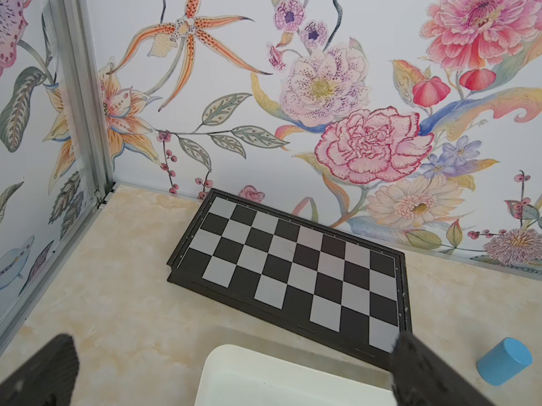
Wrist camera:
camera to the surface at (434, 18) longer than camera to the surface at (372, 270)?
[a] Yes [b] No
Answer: [b]
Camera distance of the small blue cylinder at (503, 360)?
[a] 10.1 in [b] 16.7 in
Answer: [b]
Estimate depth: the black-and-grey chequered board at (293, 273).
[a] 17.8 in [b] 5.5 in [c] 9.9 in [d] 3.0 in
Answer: [a]
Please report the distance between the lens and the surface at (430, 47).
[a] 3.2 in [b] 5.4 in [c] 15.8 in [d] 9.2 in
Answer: [c]
